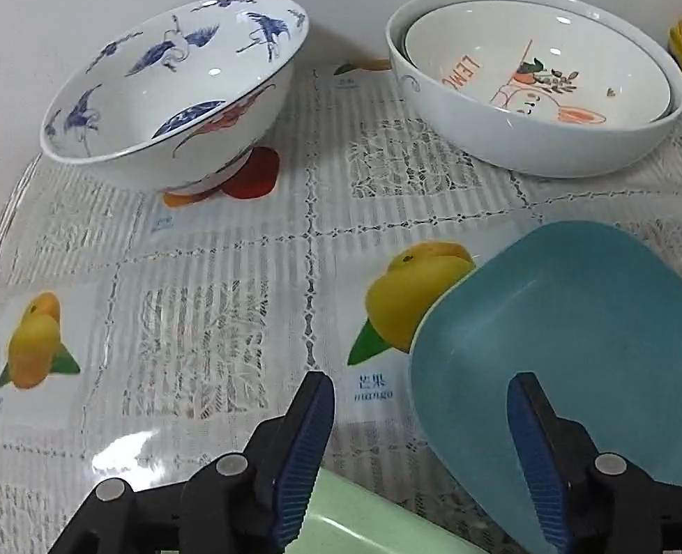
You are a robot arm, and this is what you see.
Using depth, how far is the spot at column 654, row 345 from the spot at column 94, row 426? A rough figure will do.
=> around 284 mm
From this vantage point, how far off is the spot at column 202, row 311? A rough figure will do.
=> around 216 mm
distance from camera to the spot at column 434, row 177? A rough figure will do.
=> around 244 mm
